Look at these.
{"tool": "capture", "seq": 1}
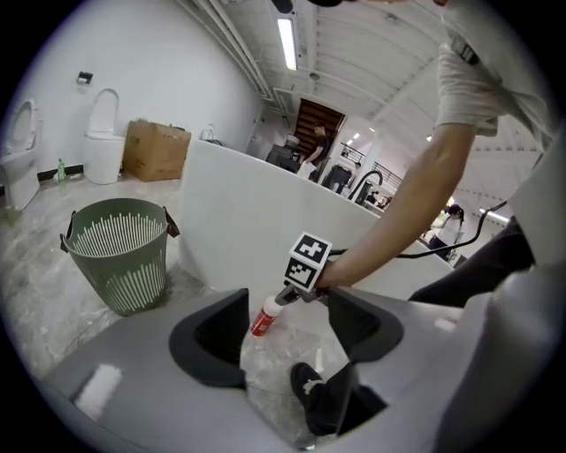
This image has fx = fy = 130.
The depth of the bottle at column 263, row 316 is 37.8 cm.
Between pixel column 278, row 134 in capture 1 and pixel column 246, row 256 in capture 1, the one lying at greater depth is pixel column 278, row 134 in capture 1.
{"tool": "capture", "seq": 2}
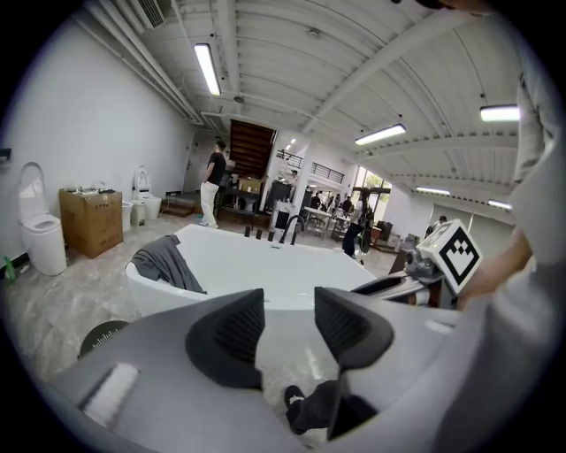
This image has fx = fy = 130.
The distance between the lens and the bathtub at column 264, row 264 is 106.4 cm.
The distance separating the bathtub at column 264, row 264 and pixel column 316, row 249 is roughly 49.6 cm.
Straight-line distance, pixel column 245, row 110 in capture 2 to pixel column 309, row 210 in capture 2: 312.0 cm.
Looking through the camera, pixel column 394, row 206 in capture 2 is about 490.4 cm away.
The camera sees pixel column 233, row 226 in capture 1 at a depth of 39.6 cm.
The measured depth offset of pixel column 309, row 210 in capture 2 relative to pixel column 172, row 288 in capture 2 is 330.0 cm.
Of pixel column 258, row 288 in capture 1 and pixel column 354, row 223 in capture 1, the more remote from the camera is pixel column 258, row 288 in capture 1.
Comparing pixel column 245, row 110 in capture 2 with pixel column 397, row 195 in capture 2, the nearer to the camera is pixel column 245, row 110 in capture 2.
